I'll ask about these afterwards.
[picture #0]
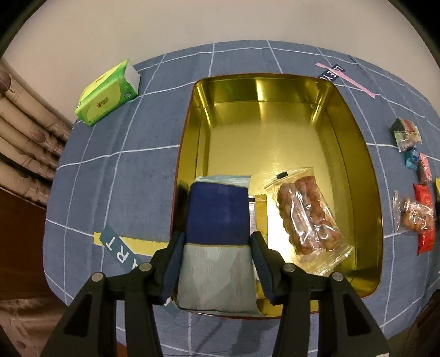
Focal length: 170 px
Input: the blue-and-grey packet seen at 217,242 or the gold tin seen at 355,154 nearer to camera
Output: The blue-and-grey packet
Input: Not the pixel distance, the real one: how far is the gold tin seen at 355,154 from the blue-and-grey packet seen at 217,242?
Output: Approx. 16.3 centimetres
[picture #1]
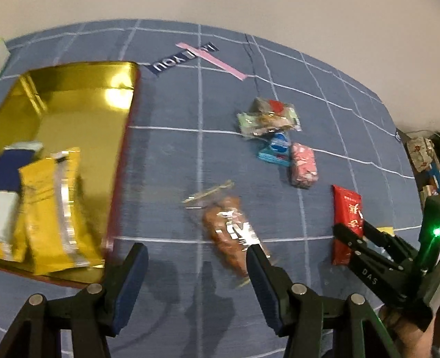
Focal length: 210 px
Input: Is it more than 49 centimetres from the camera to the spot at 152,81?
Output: No
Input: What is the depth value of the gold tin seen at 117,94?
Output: Approx. 23.4 centimetres
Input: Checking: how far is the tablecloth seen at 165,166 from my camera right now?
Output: Approx. 21.5 centimetres
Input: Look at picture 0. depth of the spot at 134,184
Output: Approx. 19.7 centimetres
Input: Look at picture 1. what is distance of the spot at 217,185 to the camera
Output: Approx. 22.2 centimetres
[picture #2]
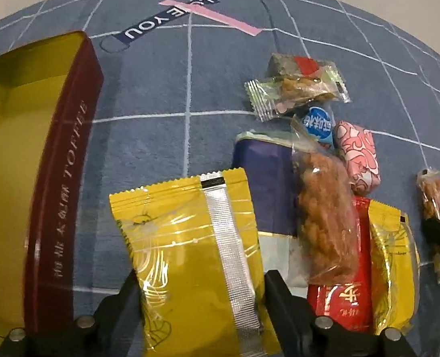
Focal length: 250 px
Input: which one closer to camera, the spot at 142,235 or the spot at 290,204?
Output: The spot at 142,235
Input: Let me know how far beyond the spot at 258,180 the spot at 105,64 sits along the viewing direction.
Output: Approx. 5.3 centimetres
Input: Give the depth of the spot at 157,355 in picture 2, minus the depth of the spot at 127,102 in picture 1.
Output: -15.0 centimetres
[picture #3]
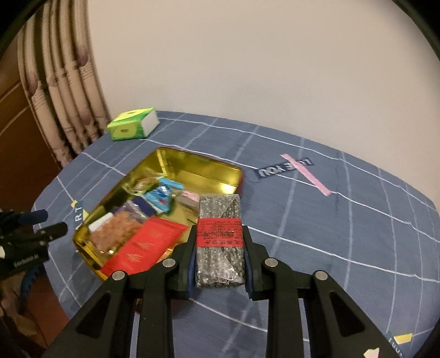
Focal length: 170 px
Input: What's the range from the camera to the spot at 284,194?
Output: Approx. 27.4 centimetres
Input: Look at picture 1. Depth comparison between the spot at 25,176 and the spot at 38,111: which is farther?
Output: The spot at 38,111
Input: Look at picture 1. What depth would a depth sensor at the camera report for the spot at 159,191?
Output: Approx. 20.2 centimetres
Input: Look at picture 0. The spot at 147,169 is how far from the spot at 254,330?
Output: Approx. 22.3 centimetres
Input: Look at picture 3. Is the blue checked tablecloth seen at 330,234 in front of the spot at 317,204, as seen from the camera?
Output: Yes
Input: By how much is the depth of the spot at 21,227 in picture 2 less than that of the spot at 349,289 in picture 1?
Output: 8.3 centimetres
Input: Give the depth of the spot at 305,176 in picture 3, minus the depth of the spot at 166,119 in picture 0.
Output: 7.6 centimetres
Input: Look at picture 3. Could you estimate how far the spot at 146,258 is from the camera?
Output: Approx. 15.5 centimetres
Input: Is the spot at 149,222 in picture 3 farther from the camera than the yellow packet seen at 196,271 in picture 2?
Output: Yes
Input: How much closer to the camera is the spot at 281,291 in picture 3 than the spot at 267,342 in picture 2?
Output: 3.6 centimetres
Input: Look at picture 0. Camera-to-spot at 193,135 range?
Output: Approx. 16.6 centimetres
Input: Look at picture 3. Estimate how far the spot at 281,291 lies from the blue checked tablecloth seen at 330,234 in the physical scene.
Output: Approx. 21.8 centimetres
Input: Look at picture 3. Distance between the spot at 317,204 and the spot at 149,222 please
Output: Approx. 26.2 centimetres
